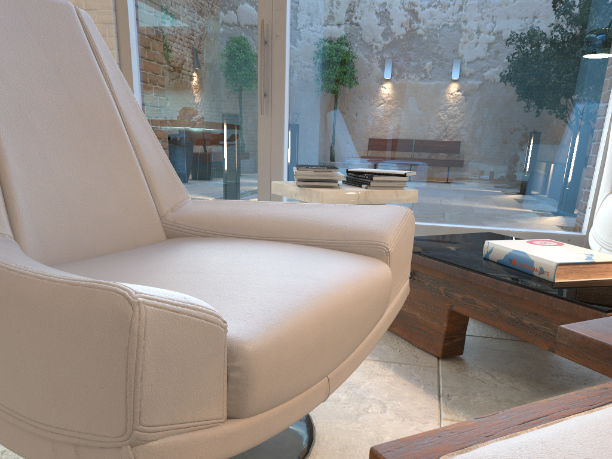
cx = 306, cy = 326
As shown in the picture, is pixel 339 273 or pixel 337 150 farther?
pixel 337 150

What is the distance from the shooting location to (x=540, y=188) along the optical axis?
120 inches

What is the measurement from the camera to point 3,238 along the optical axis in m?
1.03

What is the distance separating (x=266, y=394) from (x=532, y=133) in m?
2.81

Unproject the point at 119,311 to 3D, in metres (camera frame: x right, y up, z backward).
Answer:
(-0.20, 0.02, -0.57)

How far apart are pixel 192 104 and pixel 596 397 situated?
3239mm

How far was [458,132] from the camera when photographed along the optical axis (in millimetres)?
3055

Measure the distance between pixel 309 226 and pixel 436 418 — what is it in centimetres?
61

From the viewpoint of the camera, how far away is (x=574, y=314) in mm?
1262

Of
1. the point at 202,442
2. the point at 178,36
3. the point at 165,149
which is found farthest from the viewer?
the point at 165,149

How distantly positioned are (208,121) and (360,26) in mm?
1083

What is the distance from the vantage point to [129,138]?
1376mm

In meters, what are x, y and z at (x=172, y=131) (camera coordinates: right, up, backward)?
(-0.88, 1.29, -3.44)

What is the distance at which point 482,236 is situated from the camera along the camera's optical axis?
83.5 inches

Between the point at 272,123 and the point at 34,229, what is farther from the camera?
the point at 272,123

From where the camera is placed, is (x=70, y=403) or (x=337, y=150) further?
(x=337, y=150)

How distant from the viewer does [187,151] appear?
3.46 m

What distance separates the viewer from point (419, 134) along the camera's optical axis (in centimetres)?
311

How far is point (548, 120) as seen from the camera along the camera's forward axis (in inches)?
116

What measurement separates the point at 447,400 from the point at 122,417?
1081 mm

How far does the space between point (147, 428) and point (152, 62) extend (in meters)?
3.35

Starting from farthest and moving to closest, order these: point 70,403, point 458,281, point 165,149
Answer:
point 165,149 → point 458,281 → point 70,403

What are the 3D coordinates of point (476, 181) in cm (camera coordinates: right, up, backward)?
(102, 87, -312)
